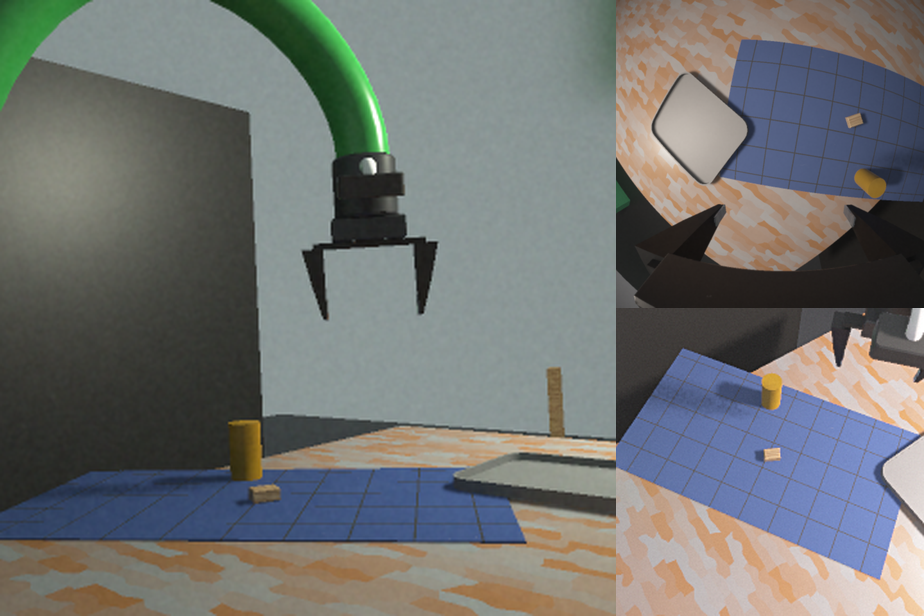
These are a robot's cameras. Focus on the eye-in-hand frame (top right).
what depth is the block at column 854, row 120 at
a. 25.7 centimeters
b. 16.2 centimeters
c. 40.9 centimeters
a

Between the cylinder at column 870, row 183 and the tray at column 697, row 128, which is nearer the lens?
a. the cylinder
b. the tray
a

the spot at pixel column 691, row 14 vs the spot at pixel column 842, row 241, which is further away
a. the spot at pixel column 842, row 241
b. the spot at pixel column 691, row 14
a

